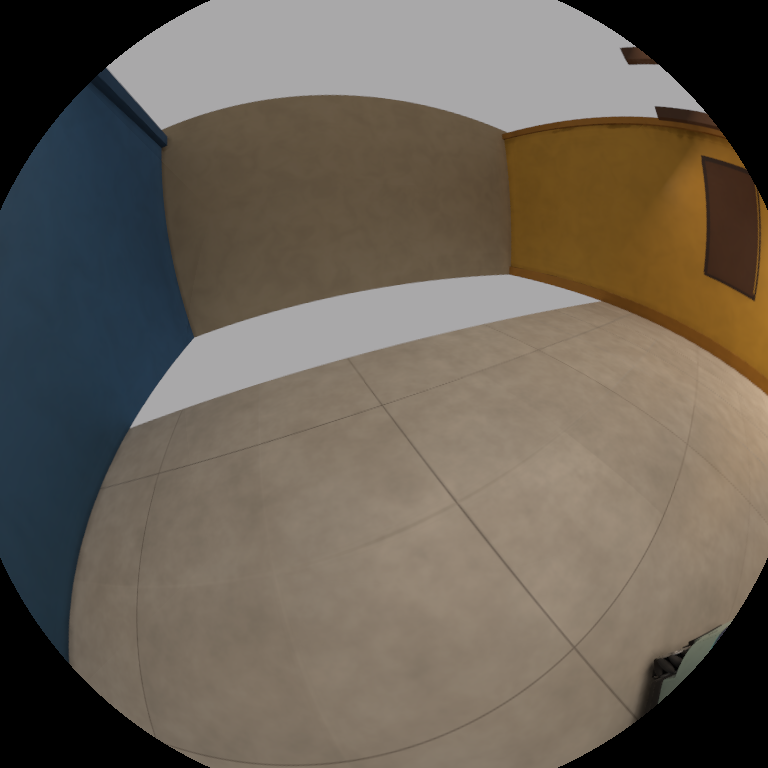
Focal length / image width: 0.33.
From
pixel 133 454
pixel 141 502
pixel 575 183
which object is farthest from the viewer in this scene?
pixel 575 183

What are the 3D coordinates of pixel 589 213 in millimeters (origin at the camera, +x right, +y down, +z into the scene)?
(3268, -2712, 2430)

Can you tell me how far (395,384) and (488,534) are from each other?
88.7 centimetres

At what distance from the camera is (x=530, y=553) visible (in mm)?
520

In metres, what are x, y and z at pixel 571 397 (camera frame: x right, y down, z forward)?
(0.976, 0.070, 1.072)

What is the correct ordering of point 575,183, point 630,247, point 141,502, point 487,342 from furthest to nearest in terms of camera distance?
point 575,183, point 630,247, point 487,342, point 141,502

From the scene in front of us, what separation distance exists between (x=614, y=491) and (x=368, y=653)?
0.934 m

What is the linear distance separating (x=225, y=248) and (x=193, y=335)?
1.290m

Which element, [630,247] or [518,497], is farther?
[630,247]

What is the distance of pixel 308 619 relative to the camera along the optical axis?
0.429 metres

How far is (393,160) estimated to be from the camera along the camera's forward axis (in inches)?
108.48

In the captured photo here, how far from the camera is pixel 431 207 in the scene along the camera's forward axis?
3350 mm

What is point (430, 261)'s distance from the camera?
12.524ft

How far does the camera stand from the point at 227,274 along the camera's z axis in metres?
2.721

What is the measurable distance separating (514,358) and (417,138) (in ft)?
12.782

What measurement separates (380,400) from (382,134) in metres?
3.972

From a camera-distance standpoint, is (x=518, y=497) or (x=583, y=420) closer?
(x=518, y=497)

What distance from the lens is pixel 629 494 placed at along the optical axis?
1.813 ft

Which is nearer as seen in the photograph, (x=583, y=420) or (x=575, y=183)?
(x=583, y=420)

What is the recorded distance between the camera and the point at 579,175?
2.197 metres

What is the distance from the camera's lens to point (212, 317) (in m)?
2.883

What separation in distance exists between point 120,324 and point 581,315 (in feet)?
14.688

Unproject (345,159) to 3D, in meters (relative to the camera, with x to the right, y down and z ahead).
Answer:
(-0.536, -3.127, 2.536)
